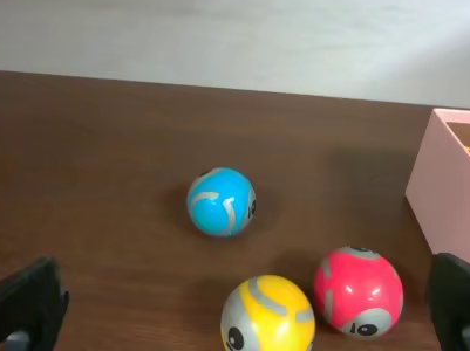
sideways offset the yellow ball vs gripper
Right by 1.1 centimetres.
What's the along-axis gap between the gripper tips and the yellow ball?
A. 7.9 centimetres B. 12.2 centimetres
A
